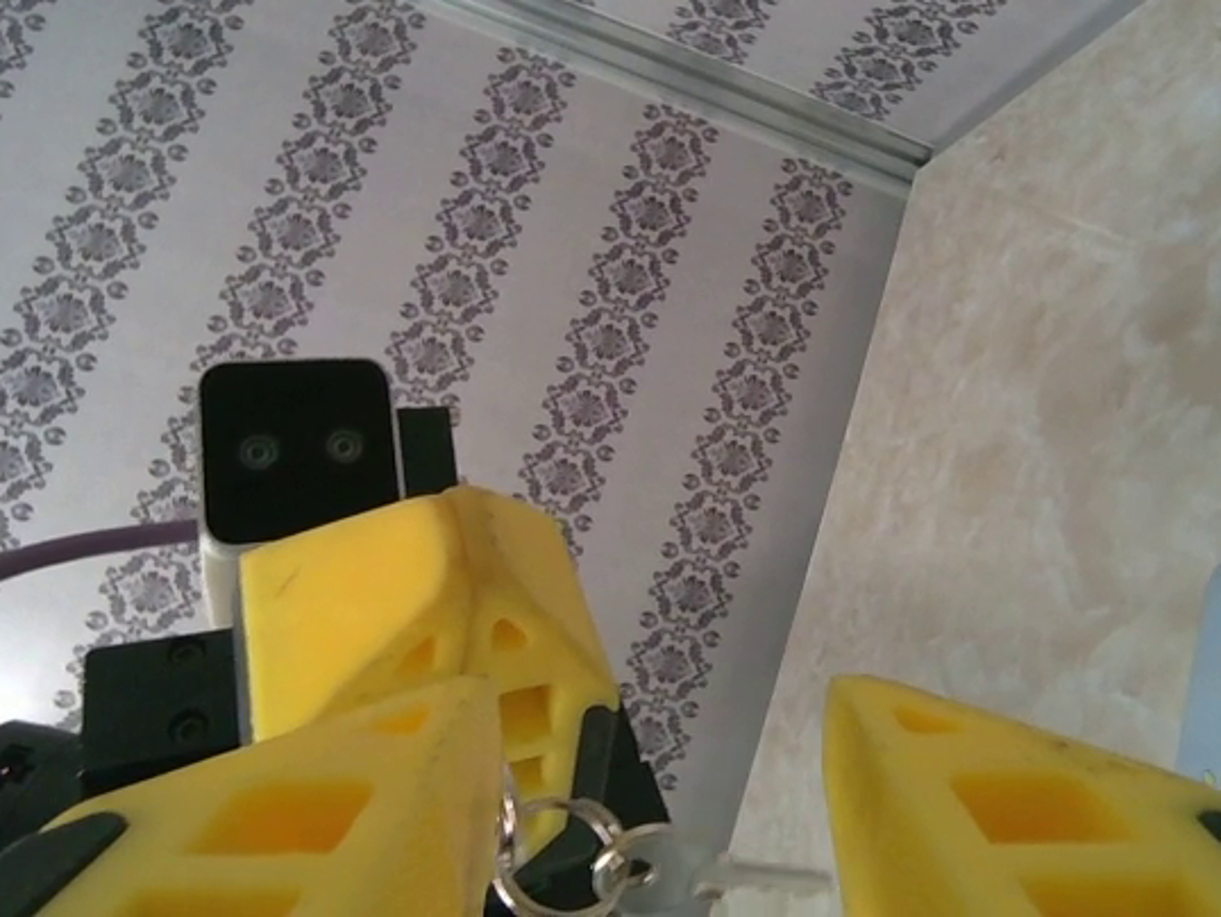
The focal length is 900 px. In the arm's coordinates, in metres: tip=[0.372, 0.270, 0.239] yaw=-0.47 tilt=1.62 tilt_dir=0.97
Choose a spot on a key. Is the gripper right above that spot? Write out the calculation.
Key: at (670, 872)
Going straight down, the gripper lands: right of the image
Error right in the image ≈ -0.071 m
Error up in the image ≈ 0.053 m
Image right, in the arm's axes = (cos(yaw), sin(yaw)) = (cos(-0.47), sin(-0.47)) = (0.892, -0.453)
Image up, in the arm's axes = (-sin(yaw), cos(yaw)) = (0.453, 0.892)
Move = error right × image right + error up × image up = -0.071 × (0.892, -0.453) + 0.053 × (0.453, 0.892) = (-0.039, 0.079) m
Target = tip + move = (0.372, 0.270) + (-0.039, 0.079) = (0.333, 0.349) m
Length of the move = √((-0.039)² + 0.079²) = 0.088 m
Lined up (within 0.02 m)? 0.088 ≥ 0.02, so no
